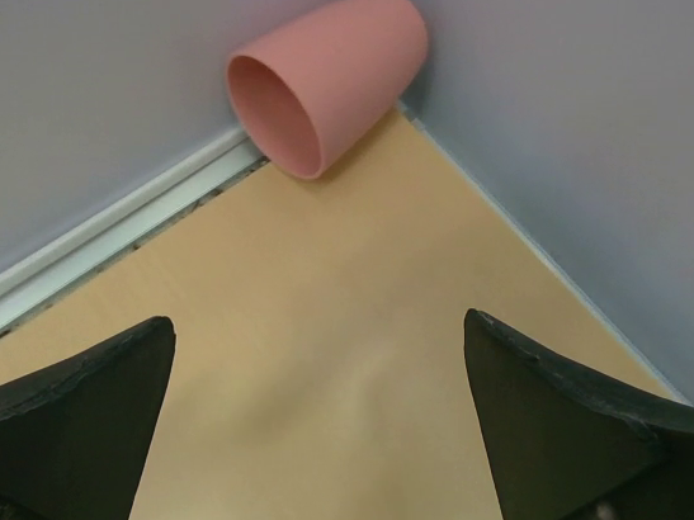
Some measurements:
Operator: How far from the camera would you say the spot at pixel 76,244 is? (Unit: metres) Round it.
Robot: 0.29 m
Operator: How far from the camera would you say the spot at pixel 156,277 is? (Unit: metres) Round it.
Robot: 0.29 m
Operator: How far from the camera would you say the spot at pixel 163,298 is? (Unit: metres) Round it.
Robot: 0.28 m
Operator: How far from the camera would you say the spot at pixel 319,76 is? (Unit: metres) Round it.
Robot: 0.26 m
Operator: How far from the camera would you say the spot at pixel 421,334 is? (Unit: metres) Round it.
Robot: 0.29 m
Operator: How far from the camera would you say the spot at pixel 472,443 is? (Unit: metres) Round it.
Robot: 0.27 m
